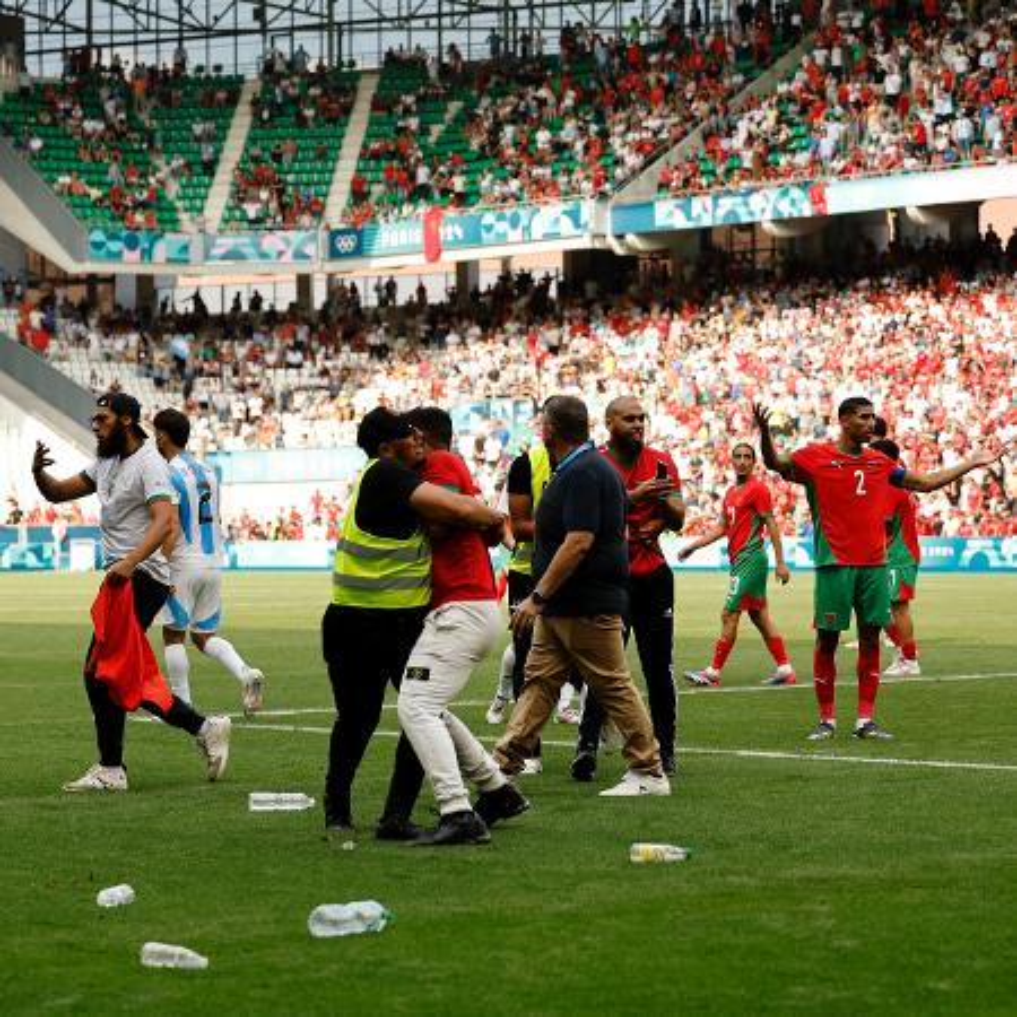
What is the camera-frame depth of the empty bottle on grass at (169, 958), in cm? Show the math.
Opposite edges: (139, 954), (208, 959)
Real span across the view ≈ 23.2 cm
Apparent span = √((208 - 139)² + (959 - 954)²) = 69 px
Focal length ≈ 2390 px
Distance from the camera = focal length × real span / apparent span = 2390 × 23.2 / 69 = 803.6 cm
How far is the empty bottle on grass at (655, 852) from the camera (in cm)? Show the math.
Opposite edges: (628, 853), (689, 853)
Real span across the view ≈ 26.5 cm
Apparent span = 689 - 628 = 61 px
Distance from the camera = focal length × real span / apparent span = 2390 × 26.5 / 61 = 1038.3 cm
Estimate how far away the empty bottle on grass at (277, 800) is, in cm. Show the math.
Opposite edges: (247, 802), (315, 802)
Real span across the view ≈ 35.4 cm
Apparent span = 315 - 247 = 68 px
Distance from the camera = focal length × real span / apparent span = 2390 × 35.4 / 68 = 1244.2 cm
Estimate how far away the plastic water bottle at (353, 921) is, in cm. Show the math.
Opposite edges: (306, 923), (389, 916)
Real span across the view ≈ 30.0 cm
Apparent span = √((389 - 306)² + (923 - 916)²) = 83 px
Distance from the camera = focal length × real span / apparent span = 2390 × 30.0 / 83 = 863.9 cm
